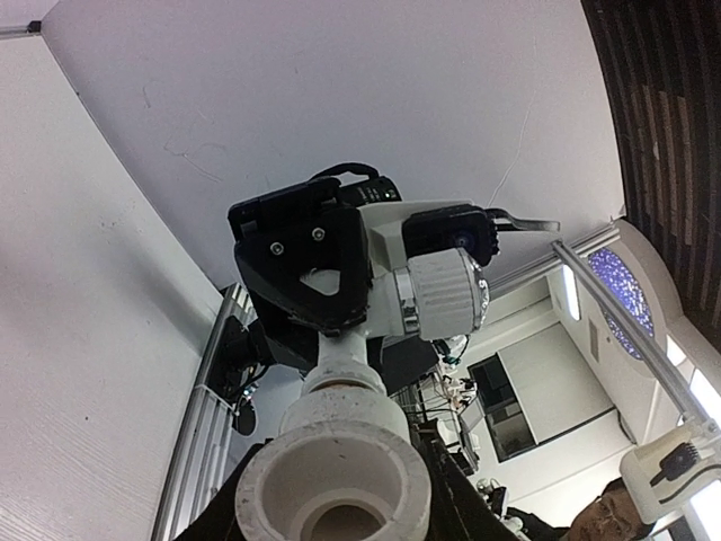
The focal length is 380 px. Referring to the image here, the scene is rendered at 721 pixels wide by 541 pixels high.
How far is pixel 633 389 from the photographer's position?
3.366 meters

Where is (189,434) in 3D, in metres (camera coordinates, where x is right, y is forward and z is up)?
(-0.254, 0.528, -0.269)

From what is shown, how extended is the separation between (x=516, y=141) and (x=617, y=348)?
408.3 centimetres

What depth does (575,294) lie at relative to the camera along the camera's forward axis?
4564mm

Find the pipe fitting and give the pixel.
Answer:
[332,479]

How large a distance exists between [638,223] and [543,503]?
357.3 cm

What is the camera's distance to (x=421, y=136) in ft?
2.284

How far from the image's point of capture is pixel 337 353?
0.429 ft

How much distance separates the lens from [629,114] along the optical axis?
6.278ft

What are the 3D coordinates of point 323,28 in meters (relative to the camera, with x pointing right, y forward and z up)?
(-0.048, 0.586, 0.412)

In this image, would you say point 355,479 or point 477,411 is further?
point 477,411

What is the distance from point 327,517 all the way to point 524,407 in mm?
5996

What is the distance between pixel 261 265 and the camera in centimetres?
17.0

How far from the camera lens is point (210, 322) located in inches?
28.88

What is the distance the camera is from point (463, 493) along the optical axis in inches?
2.63

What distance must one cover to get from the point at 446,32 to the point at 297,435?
71.2cm

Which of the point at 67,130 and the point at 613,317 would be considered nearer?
the point at 67,130

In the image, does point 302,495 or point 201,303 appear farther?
point 201,303
